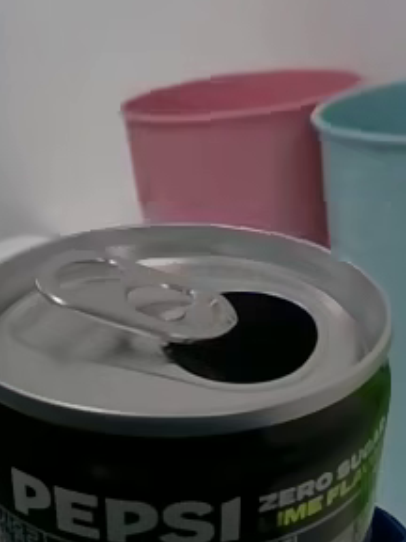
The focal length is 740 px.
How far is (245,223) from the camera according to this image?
0.46 metres

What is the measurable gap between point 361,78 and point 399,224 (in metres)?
0.21

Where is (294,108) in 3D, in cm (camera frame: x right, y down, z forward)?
(5.2, -9.3, 42.7)

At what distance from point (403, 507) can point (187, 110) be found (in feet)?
1.03

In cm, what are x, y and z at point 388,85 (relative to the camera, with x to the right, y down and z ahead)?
(10.9, -11.0, 44.2)

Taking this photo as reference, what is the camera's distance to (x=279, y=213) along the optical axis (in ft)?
1.49

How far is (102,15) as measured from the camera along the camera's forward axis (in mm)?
720

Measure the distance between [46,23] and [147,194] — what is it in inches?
15.72

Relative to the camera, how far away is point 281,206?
0.45 metres

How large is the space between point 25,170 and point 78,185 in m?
0.12

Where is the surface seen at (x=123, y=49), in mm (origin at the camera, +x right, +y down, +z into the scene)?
(-78, -215, 717)

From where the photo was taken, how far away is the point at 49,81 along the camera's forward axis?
833 millimetres

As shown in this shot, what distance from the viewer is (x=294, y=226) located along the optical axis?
0.46 m

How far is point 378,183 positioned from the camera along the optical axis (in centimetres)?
34.3

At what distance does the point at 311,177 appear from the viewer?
0.45 m

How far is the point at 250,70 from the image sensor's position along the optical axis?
605mm
